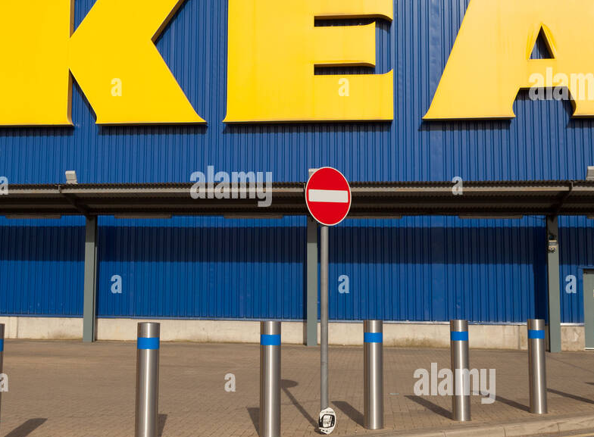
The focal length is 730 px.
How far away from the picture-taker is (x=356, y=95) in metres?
22.0

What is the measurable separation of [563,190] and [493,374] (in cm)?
721

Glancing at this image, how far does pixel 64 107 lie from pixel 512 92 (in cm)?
1351

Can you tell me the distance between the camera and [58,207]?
71.3 feet

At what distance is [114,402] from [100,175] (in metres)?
13.9

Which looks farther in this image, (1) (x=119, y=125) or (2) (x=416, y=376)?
(1) (x=119, y=125)

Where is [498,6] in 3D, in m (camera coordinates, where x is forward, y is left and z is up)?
(22.17, -5.91, 6.27)

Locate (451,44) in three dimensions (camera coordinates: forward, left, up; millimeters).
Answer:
(22461, -4633, 5248)

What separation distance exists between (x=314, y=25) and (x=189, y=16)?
4.01 m

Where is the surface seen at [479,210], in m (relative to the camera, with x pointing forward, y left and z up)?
(21.39, -5.18, 0.24)

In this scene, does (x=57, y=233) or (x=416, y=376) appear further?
(x=57, y=233)

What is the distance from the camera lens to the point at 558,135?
2217 cm

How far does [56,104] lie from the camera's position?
72.8 feet

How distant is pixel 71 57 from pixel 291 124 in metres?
7.20

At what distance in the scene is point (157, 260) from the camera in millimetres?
22024

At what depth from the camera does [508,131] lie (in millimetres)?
22167

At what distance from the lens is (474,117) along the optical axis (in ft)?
71.9

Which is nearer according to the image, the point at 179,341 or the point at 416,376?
the point at 416,376

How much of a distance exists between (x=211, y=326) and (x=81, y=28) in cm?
1013

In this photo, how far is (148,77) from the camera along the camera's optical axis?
22.4m

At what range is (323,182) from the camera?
8.23 metres
